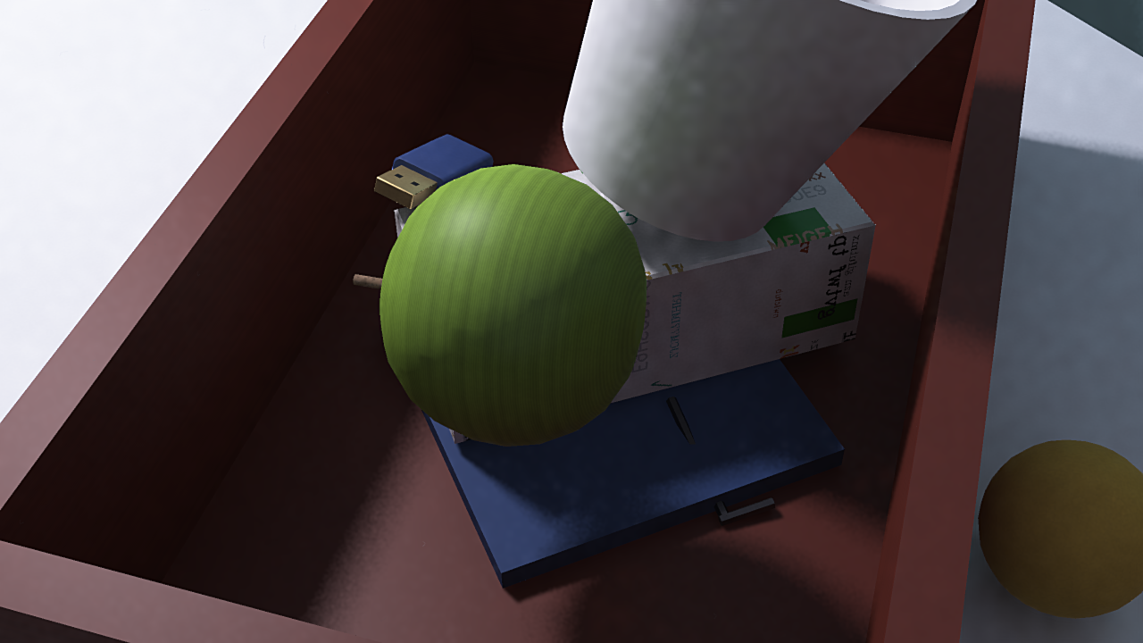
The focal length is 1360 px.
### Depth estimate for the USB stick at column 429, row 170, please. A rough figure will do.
The depth is 367 millimetres.

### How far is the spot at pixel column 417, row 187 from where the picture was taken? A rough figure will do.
Estimated at 360 millimetres.

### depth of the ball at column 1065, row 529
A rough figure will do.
Roughly 310 millimetres from the viewpoint.

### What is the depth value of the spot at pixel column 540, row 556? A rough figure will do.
340 millimetres, roughly.

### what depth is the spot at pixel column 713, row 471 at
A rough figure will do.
Around 358 millimetres.

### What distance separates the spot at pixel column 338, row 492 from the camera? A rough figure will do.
Maybe 364 millimetres.

